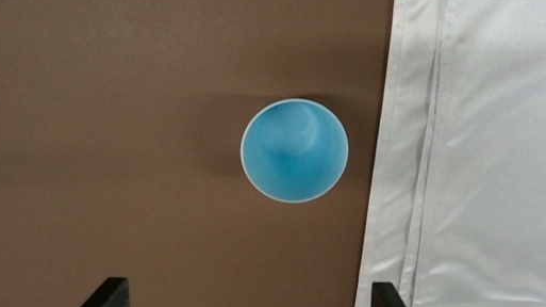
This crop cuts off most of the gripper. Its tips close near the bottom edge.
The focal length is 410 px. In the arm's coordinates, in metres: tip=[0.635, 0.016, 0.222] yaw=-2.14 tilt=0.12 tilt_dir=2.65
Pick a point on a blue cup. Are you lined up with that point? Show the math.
Blue cup: at (293, 145)
Where the gripper would land: (260, 189)
Error right in the image ≈ 0.027 m
Error up in the image ≈ 0.016 m
Image right, in the arm's axes = (cos(yaw), sin(yaw)) = (cos(-2.14), sin(-2.14)) = (-0.539, -0.842)
Image up, in the arm's axes = (-sin(yaw), cos(yaw)) = (0.842, -0.539)
Move = error right * image right + error up * image up = 0.027 * (-0.539, -0.842) + 0.016 * (0.842, -0.539) = (-0.001, -0.031) m
New position = tip + move = (0.635, 0.016) + (-0.001, -0.031) = (0.634, -0.015) m
Distance to move = sqrt((-0.001)^2 + (-0.031)^2) = 0.031 m
Lined up (within 0.02 m)? 0.031 >= 0.02, so no
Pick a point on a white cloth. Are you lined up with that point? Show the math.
White cloth: at (490, 227)
Where the gripper would land: (260, 189)
Error right in the image ≈ 0.218 m
Error up in the image ≈ -0.070 m
Image right, in the arm's axes = (cos(yaw), sin(yaw)) = (cos(-2.14), sin(-2.14)) = (-0.539, -0.842)
Image up, in the arm's axes = (-sin(yaw), cos(yaw)) = (0.842, -0.539)
Move = error right * image right + error up * image up = 0.218 * (-0.539, -0.842) + (-0.070) * (0.842, -0.539) = (-0.176, -0.146) m
New position = tip + move = (0.635, 0.016) + (-0.176, -0.146) = (0.459, -0.130) m
Distance to move = sqrt((-0.176)^2 + (-0.146)^2) = 0.229 m
Lined up (within 0.02 m)? 0.229 >= 0.02, so no
